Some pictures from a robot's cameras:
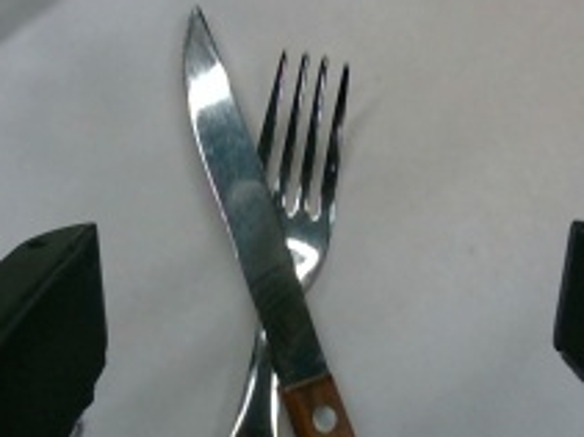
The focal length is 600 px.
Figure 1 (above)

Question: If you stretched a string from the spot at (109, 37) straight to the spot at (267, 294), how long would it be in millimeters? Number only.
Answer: 88

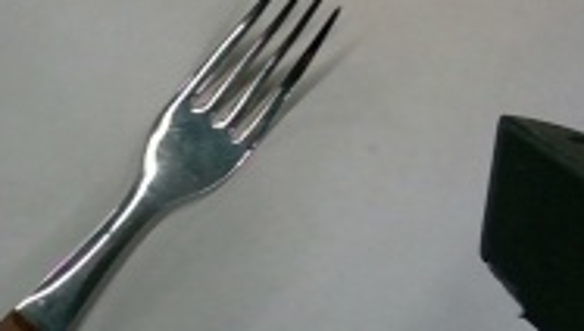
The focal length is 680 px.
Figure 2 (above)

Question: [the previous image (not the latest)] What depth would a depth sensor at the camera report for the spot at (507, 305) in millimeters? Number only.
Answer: 167

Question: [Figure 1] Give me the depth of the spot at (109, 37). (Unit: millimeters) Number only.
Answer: 174

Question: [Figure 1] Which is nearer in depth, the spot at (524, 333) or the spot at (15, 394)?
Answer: spot at (15, 394)

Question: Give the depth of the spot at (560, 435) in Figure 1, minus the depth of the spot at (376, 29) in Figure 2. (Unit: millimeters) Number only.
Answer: -30

